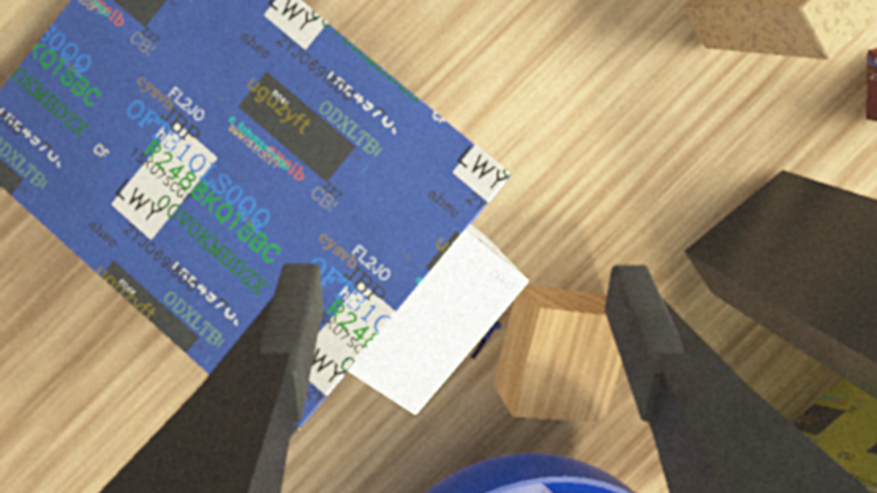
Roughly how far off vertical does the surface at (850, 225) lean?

0°

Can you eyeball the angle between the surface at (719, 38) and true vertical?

0°

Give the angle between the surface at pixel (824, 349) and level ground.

90°

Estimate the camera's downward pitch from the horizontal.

67°

